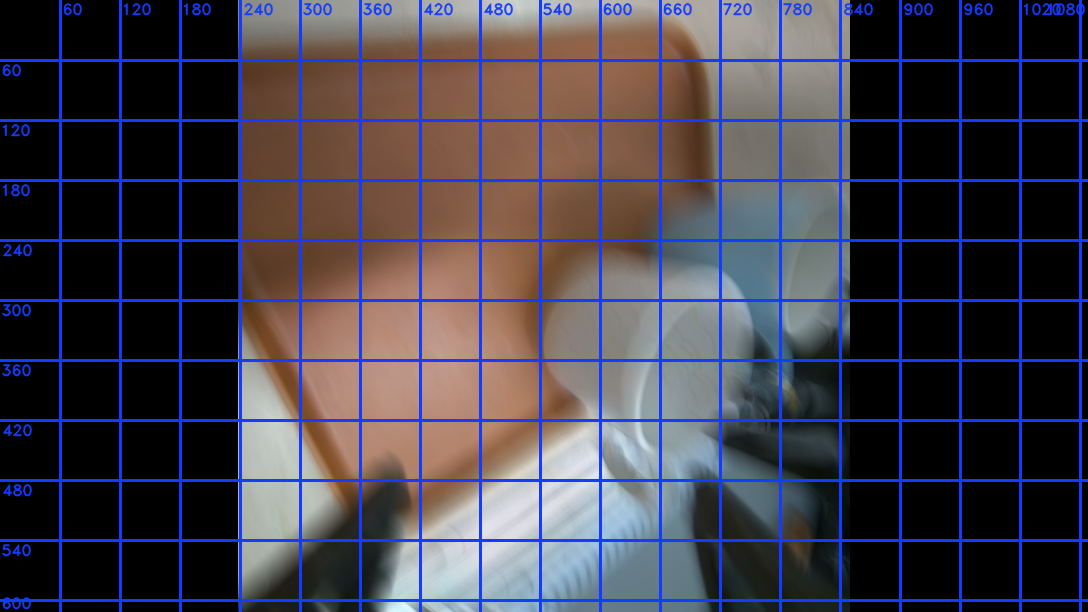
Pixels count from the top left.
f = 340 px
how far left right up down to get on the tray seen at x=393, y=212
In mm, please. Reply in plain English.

Jog 73 millimetres left and 46 millimetres up.

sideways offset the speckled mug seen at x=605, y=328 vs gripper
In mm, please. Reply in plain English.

31 millimetres right, approximately.

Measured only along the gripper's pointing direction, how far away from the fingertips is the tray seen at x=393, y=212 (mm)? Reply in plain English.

I'd say 110 millimetres.

